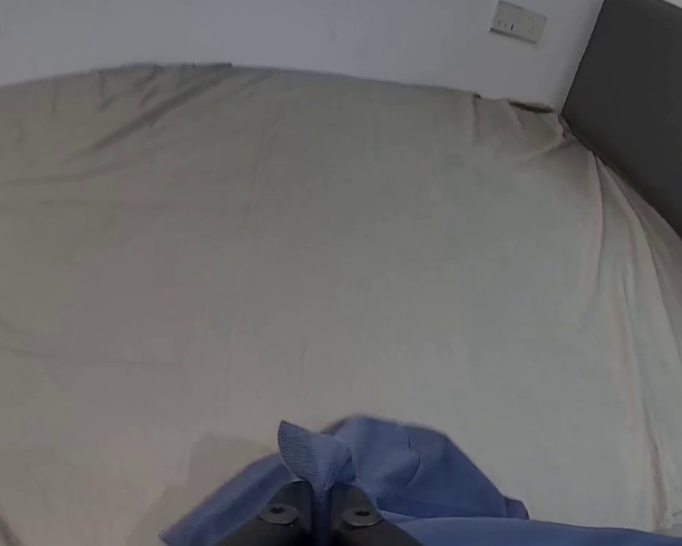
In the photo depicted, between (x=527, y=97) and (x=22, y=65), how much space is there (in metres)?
1.478

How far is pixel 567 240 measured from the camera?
634 millimetres

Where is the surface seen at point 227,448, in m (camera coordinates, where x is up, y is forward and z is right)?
(-0.146, 0.313, -0.094)

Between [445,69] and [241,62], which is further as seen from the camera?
[445,69]

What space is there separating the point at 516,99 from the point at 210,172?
1.028 m

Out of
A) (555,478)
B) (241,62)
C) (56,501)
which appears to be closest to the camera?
(56,501)

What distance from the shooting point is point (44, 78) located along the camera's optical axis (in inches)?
33.14

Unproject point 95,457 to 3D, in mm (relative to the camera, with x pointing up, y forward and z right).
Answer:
(-151, 279, -205)

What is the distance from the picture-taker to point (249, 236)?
505 millimetres

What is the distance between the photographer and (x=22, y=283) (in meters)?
0.389

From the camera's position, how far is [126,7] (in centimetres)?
79.0

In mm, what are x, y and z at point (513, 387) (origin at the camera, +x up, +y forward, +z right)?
(-120, 406, 187)

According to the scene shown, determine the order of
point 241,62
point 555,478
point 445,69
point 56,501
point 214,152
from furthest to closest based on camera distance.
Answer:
point 445,69
point 241,62
point 214,152
point 555,478
point 56,501

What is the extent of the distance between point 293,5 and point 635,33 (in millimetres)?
909

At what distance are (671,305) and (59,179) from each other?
3.396 ft

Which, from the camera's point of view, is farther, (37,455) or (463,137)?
(463,137)

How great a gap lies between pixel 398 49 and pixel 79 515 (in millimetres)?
1168

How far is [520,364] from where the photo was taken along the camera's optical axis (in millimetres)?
429

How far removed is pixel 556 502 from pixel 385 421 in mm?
189

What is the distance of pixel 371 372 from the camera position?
39.3 centimetres

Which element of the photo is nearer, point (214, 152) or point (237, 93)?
point (214, 152)

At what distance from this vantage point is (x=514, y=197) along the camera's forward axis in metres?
0.703

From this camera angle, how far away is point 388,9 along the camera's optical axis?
0.930m
